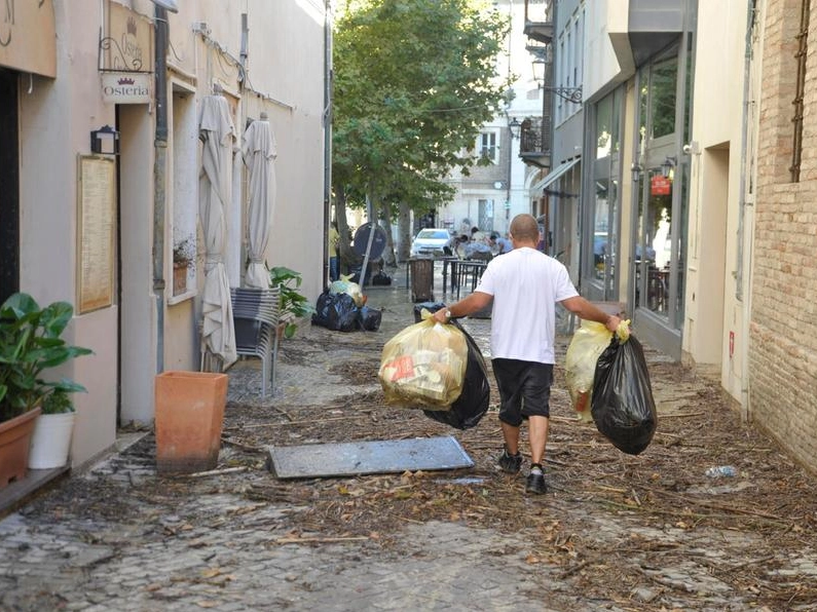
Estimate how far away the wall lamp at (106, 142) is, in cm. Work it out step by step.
Edge pixels: (106, 125), (106, 155)
Actual size: about 18.9 cm
Size in the image = 155 - 125 = 30 px
Focal length: about 1240 px
Distance = focal length * actual size / size in the image = 1240 * 18.9 / 30 = 781.2 cm
